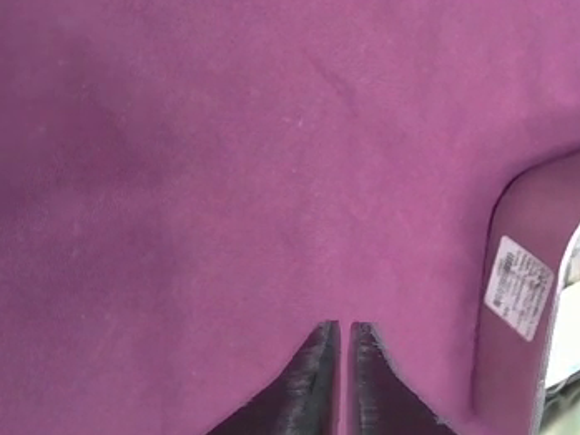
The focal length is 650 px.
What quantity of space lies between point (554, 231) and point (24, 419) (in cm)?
18.5

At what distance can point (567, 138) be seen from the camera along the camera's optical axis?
0.278 meters

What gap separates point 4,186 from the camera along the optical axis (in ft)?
0.547

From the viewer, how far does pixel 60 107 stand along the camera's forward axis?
0.546ft

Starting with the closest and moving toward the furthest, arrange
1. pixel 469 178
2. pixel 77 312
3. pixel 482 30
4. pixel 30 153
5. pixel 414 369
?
pixel 30 153 → pixel 77 312 → pixel 482 30 → pixel 469 178 → pixel 414 369

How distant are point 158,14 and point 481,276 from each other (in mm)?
182

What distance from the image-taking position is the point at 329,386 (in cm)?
10.2

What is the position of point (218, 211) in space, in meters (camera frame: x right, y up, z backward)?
(-0.021, 0.002, -0.201)

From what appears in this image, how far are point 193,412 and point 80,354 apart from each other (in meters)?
0.049

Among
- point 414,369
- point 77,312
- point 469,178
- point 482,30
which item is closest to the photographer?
point 77,312

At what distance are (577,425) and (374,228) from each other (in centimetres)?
18.5

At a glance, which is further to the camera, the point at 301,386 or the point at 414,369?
the point at 414,369

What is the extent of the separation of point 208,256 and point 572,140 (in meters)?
0.177

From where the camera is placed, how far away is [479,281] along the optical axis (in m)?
0.284

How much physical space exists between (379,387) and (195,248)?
11.1 centimetres

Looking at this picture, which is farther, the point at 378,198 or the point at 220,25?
the point at 378,198

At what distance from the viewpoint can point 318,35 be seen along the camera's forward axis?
0.637ft

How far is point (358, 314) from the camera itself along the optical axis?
25.1 cm

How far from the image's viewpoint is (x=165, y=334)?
0.681 ft

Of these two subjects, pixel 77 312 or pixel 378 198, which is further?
pixel 378 198

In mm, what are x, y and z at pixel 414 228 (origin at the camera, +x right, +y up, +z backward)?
(49, -4, -249)

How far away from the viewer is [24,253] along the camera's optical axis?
0.176m

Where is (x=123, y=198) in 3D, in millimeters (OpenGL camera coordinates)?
(-44, 5, -184)
